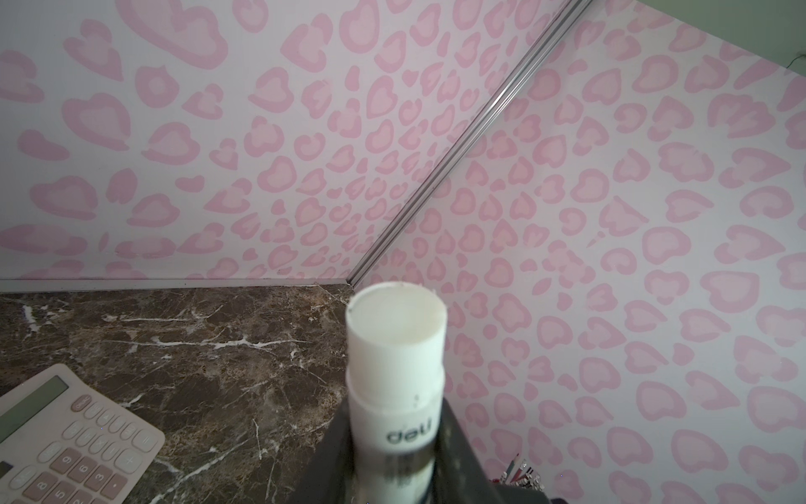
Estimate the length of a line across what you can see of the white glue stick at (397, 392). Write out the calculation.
Physical size ≈ 2.3 cm
Endpoints: (348, 392), (443, 392)
Apparent size = 443 - 348 = 95 px
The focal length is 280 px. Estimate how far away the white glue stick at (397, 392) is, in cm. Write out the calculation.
Depth = focal length * physical size / apparent size = 280 * 2.3 / 95 = 6.8 cm
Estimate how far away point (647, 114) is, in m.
0.58
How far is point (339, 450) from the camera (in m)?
0.07
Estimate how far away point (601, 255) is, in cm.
60.4
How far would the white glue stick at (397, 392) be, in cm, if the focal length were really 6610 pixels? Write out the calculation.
Depth = focal length * physical size / apparent size = 6610 * 2.3 / 95 = 160.0 cm
